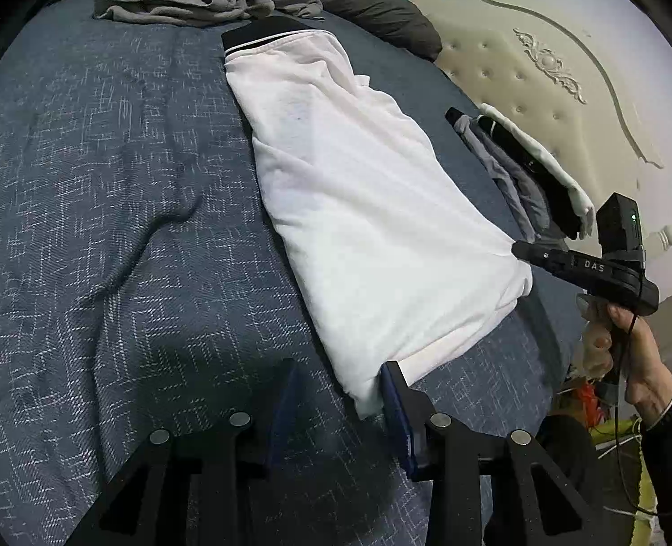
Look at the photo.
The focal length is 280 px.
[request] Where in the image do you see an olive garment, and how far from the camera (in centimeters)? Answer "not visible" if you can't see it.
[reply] not visible
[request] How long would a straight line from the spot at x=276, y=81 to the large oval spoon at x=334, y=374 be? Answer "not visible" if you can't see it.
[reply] not visible
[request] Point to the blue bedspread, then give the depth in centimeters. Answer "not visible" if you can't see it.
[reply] x=114, y=212, 10.9cm
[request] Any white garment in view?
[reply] yes
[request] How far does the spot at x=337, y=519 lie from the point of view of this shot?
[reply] about 9.1cm
